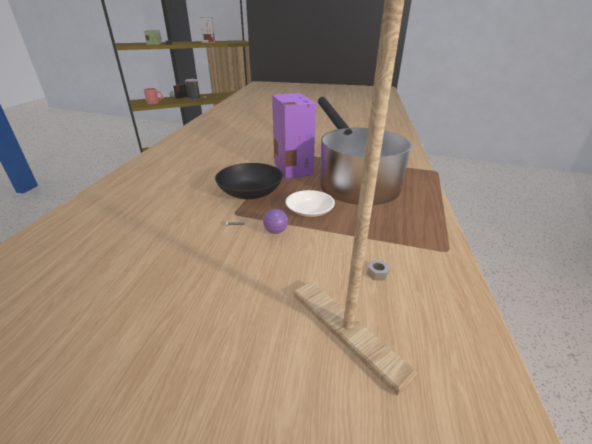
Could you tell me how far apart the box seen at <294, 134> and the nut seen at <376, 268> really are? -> 33.3 centimeters
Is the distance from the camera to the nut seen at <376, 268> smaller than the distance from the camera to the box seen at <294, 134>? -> yes
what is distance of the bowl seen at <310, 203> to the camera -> 60.4 centimeters
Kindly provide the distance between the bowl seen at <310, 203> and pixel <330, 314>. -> 27.2 centimeters
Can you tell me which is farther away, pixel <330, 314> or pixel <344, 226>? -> pixel <344, 226>
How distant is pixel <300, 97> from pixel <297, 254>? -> 35.9 centimeters
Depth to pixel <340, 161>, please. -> 57.8 centimeters
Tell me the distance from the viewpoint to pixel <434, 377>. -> 32.1 centimeters
